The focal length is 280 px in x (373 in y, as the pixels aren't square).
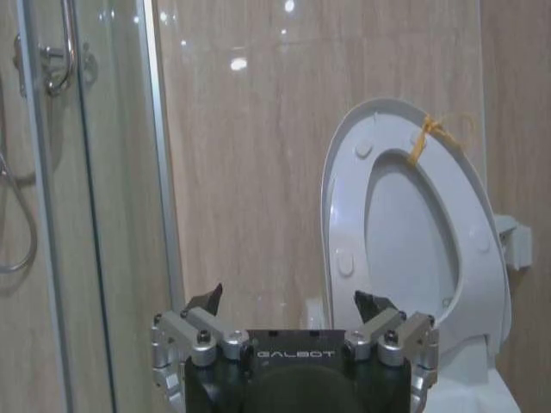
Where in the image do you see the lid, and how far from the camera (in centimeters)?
[409,233], 64.5 centimeters

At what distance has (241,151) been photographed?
2.931ft

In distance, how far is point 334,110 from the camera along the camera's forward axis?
90.3 centimetres

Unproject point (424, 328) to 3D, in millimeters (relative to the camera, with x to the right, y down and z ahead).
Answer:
(79, 48, 152)

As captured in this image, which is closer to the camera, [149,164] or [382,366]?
[382,366]

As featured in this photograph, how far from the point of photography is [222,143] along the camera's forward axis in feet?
2.925

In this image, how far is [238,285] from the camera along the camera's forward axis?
0.905 metres

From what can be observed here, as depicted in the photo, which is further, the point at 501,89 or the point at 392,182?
the point at 501,89

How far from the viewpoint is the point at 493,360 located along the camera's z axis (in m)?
0.614

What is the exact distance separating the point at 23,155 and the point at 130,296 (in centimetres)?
53.6

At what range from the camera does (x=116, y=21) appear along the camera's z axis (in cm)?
79.1

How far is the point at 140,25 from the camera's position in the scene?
0.836m

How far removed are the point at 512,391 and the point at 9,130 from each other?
1.710 meters

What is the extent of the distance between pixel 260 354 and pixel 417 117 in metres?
0.642

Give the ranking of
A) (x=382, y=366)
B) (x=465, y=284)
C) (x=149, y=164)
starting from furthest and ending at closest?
(x=149, y=164), (x=465, y=284), (x=382, y=366)

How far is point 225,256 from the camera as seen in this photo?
0.901 metres

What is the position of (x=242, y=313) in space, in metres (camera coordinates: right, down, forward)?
(-0.118, 0.248, 0.908)

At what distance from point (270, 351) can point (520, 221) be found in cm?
101.0
